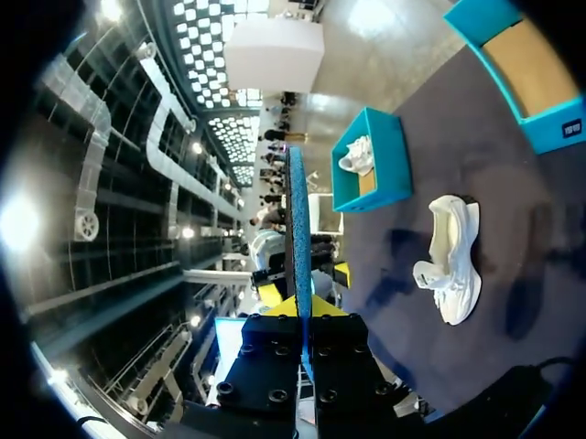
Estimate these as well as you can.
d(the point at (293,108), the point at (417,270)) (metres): 7.9
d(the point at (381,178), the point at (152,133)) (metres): 6.2
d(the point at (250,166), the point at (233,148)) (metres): 1.1
